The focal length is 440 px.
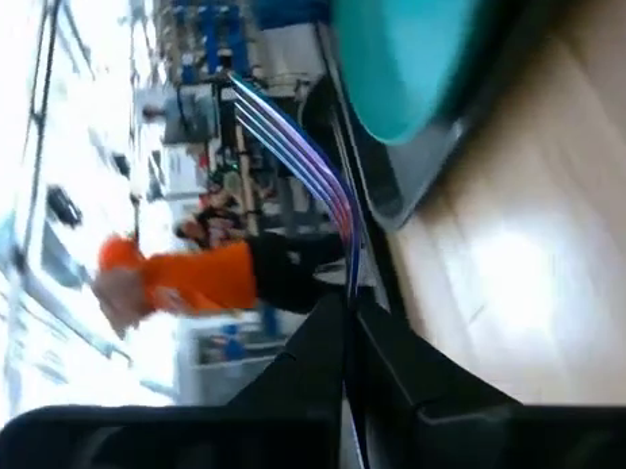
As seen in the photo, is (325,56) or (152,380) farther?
(152,380)

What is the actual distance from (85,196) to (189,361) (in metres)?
1.64

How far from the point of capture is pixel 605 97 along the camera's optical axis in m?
0.20

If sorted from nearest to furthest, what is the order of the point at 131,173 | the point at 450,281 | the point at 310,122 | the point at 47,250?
the point at 450,281
the point at 310,122
the point at 47,250
the point at 131,173

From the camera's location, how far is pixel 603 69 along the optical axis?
194 millimetres

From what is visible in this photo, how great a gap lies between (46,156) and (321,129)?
353.6 cm

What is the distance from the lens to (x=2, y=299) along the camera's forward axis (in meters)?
2.72

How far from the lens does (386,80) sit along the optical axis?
39.6 centimetres

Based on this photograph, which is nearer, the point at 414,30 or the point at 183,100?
the point at 414,30

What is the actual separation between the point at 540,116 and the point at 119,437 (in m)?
0.26

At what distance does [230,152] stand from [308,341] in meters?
4.07

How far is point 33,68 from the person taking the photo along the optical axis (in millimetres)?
3468

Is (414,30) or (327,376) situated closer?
(327,376)

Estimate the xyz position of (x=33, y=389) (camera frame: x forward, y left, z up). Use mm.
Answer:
(2796, 1826, -1014)

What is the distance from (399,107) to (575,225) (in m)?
0.20

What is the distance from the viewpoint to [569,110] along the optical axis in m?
0.21

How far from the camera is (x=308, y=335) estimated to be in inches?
3.18

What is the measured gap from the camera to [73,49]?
3.95 m

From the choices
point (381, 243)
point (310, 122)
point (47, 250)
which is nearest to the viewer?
point (381, 243)

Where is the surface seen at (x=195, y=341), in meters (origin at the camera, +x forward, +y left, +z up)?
(3.747, 1.016, -0.921)

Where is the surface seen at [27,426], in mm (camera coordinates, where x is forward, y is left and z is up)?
(34, 23, -15)

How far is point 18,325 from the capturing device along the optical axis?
2.81 m
